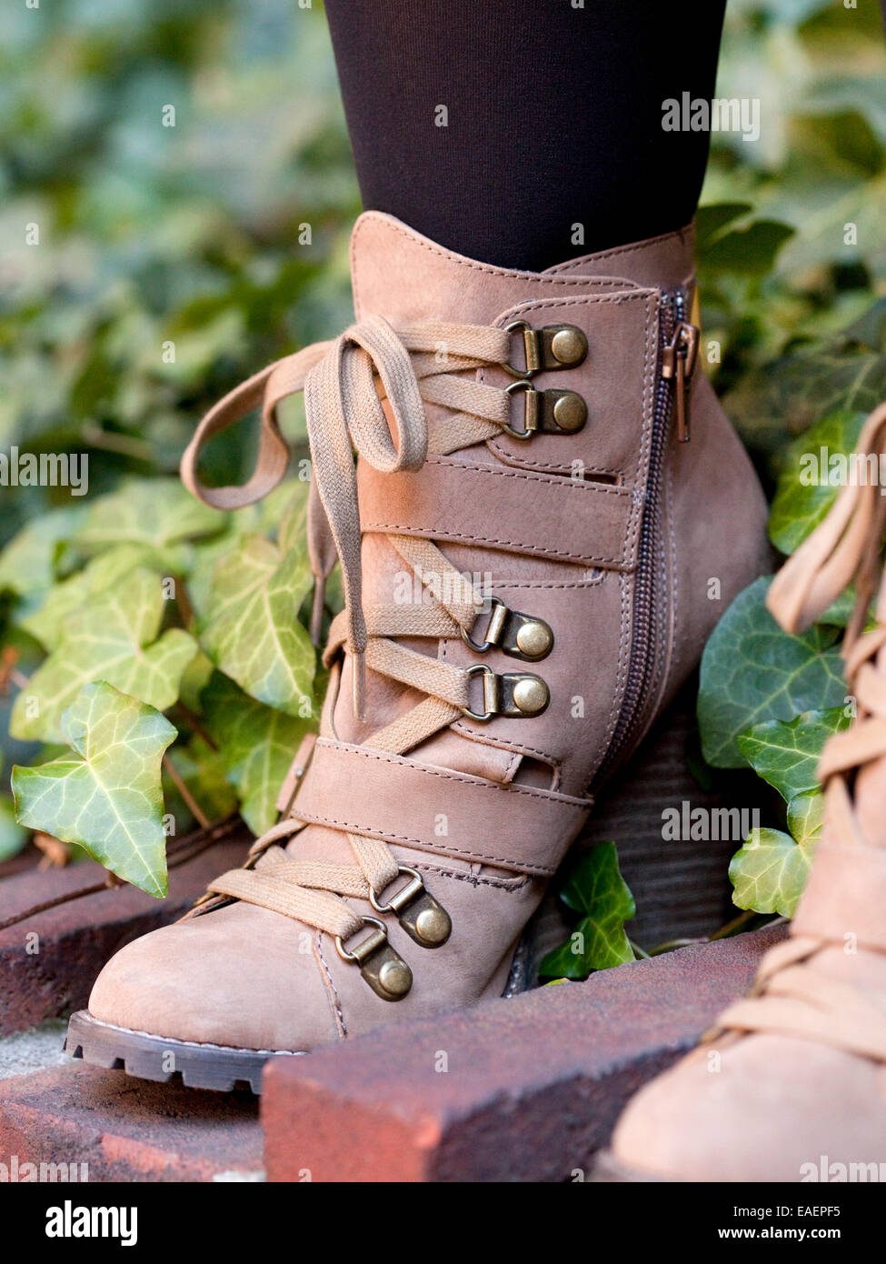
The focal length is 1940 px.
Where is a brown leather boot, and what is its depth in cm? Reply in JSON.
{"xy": [454, 636], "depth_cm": 48.1}
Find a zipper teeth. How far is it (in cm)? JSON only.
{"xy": [647, 545], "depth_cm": 50.2}
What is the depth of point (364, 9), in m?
0.49
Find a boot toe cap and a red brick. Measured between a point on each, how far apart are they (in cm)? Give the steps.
Boot toe cap: pixel (220, 982), depth: about 44.2 cm
Red brick: pixel (497, 1077), depth: about 38.2 cm
Offset in the image plane: about 6.2 cm
Depth offset = 44.2 - 38.2 = 6.0 cm
Total distance = sqrt(offset in the image plane^2 + depth offset^2) = sqrt(6.2^2 + 6.0^2) = 8.6 cm
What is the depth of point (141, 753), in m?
0.51
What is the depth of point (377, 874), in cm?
46.4
